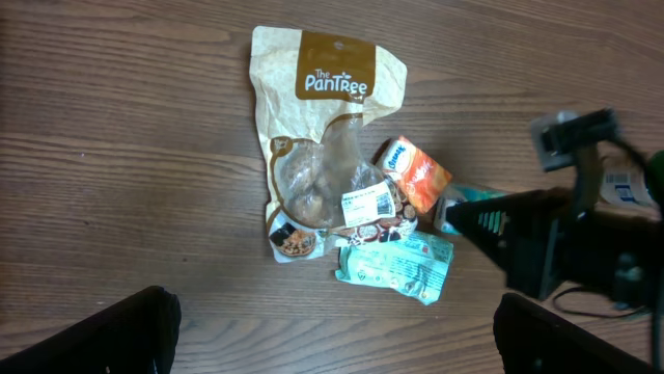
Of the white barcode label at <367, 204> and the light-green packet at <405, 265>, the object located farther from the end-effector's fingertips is the light-green packet.
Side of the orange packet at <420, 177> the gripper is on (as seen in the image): left
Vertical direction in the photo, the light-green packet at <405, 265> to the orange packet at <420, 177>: up.
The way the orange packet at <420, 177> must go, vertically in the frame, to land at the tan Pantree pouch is up.
